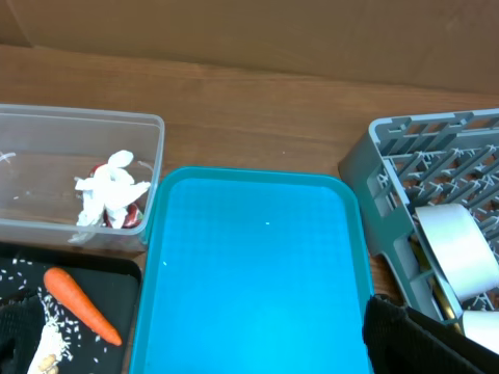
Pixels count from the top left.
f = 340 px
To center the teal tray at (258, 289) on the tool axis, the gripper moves 72 mm to the right and 250 mm down.
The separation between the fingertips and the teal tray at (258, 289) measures 381 mm.
